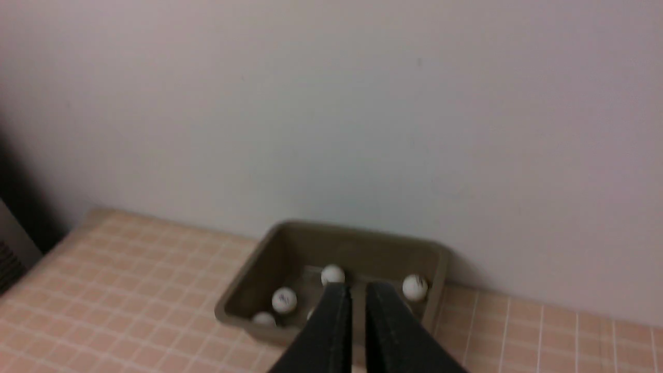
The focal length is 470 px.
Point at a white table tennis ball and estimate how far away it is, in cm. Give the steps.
Location: (415, 285)
Edge pixels: (415, 274), (415, 301)
Apparent size = 301 - 274 = 27 px
Actual size ≈ 3.8 cm
Distance from the camera = focal length · actual size / apparent size = 470 · 3.8 / 27 = 66.1 cm
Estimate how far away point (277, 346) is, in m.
0.681
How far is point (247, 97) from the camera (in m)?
0.667
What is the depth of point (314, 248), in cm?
76.9
